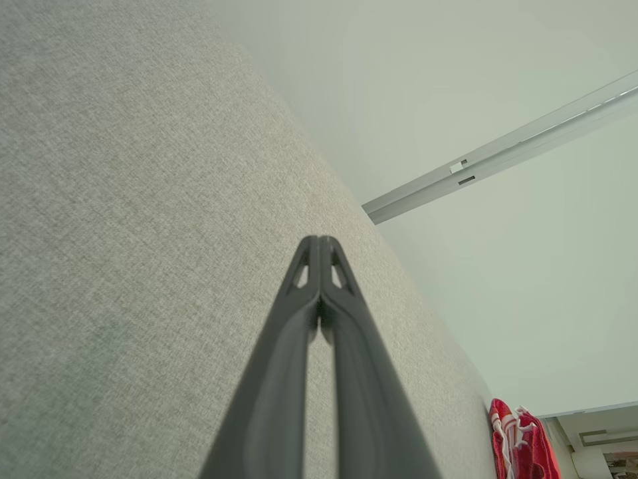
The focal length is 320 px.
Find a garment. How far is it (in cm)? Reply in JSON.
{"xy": [522, 445], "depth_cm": 46.4}
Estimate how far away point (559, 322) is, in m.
0.88
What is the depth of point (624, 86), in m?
0.53
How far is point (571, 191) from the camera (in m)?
0.68
